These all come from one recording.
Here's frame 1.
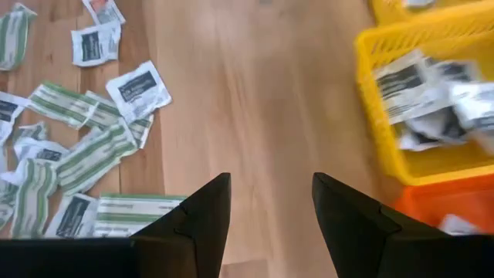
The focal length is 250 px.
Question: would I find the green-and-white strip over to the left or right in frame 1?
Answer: Left.

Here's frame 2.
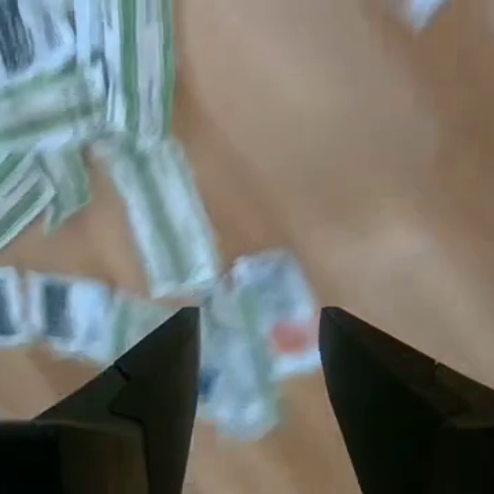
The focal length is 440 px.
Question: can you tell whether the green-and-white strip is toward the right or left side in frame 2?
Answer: Left.

